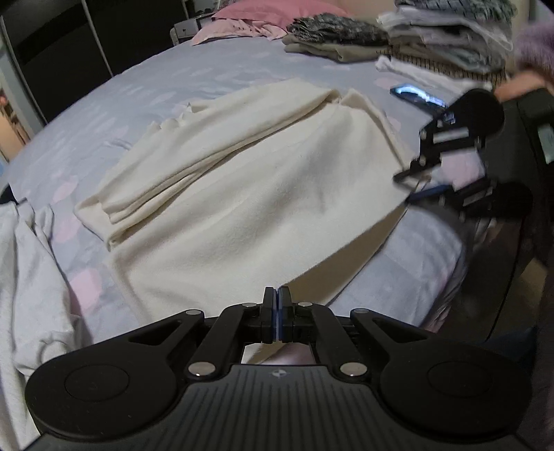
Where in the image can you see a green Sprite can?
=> I don't see the green Sprite can anywhere in the frame.
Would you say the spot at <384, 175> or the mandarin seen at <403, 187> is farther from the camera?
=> There isn't a mandarin in this view.
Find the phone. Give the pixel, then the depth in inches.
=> <415, 95>, 15.5in
